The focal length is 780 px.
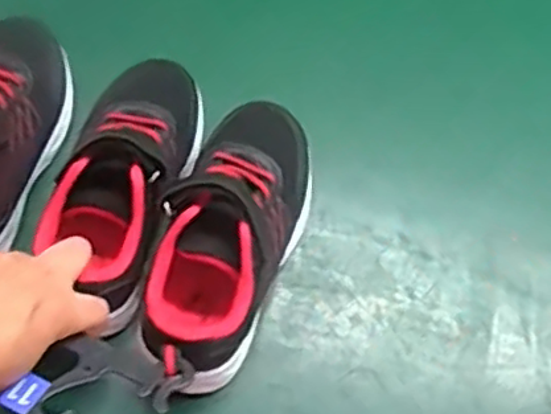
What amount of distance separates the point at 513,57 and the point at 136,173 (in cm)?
47.6

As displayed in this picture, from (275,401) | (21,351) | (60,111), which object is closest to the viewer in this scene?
(21,351)

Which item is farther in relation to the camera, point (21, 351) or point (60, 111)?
point (60, 111)

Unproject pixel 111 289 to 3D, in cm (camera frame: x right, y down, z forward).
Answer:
(-9.6, 4.8, 44.2)

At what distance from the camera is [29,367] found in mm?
385

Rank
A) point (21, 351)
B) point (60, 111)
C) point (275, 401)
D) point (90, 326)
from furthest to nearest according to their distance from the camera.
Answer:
point (60, 111)
point (275, 401)
point (90, 326)
point (21, 351)

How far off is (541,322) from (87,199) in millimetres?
298

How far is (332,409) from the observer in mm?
477

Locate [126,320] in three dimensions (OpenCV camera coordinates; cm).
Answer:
(-9.4, 7.2, 48.0)

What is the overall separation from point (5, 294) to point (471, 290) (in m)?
0.30

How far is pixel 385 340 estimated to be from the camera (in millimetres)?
499

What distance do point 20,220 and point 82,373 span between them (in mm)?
152

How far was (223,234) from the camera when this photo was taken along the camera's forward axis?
18.15 inches

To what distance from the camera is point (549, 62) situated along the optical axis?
78.6cm

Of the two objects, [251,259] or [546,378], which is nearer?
[251,259]

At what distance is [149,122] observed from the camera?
49.9 centimetres

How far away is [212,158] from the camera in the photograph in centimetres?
48.8

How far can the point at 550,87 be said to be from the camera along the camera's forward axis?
0.78 m

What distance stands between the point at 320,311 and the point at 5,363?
209 mm

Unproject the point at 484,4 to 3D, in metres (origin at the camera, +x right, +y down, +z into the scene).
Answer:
(0.203, -0.199, 0.793)

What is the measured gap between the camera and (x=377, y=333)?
50.1 centimetres

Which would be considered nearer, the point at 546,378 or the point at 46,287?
the point at 46,287
